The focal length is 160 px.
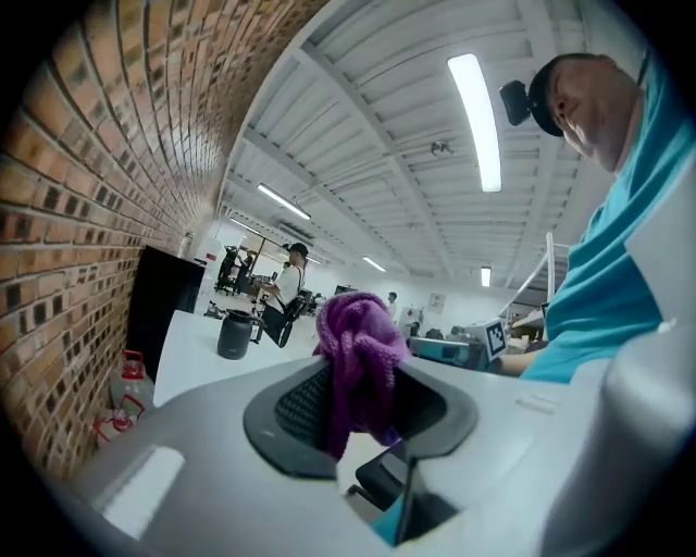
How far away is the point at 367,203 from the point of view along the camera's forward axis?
2.945m

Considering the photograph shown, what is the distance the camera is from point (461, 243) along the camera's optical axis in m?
3.015

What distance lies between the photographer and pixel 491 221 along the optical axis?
2.084 m

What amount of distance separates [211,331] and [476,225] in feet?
11.571

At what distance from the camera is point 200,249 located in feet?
4.971

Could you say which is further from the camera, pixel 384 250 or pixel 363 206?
pixel 384 250

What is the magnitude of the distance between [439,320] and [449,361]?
16.042ft

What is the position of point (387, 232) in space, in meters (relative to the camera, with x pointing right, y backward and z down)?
(0.869, -3.747, -1.034)

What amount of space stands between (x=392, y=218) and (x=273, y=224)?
3789 millimetres

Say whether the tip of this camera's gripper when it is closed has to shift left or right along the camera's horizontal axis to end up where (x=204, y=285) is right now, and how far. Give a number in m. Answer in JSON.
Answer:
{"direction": "left", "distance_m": 1.693}

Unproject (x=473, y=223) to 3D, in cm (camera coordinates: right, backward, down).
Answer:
(206.8, -232.5, -88.7)

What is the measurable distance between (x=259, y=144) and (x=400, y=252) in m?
4.131

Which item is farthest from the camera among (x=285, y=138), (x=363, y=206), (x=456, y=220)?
(x=363, y=206)

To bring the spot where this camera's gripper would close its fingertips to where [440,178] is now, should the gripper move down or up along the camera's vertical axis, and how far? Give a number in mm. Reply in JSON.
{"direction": "up", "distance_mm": 1324}

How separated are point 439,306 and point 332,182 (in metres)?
4.326

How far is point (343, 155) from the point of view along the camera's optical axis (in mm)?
1964

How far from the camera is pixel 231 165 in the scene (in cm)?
265.1

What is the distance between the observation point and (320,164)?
7.389 ft

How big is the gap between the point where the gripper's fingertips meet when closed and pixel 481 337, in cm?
26.2

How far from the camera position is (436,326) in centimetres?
430.8

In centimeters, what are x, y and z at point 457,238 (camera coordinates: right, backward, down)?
(214.3, -293.3, -75.2)

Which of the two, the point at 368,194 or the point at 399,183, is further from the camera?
the point at 368,194

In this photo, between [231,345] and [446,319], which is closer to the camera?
[231,345]

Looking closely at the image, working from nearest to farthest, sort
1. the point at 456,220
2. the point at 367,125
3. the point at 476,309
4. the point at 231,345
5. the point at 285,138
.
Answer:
1. the point at 231,345
2. the point at 367,125
3. the point at 285,138
4. the point at 456,220
5. the point at 476,309

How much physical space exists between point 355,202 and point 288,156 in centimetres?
144.5

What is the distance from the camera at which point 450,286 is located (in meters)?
4.511

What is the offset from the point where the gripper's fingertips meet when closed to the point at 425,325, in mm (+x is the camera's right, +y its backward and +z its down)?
(2204, -4388, 1418)
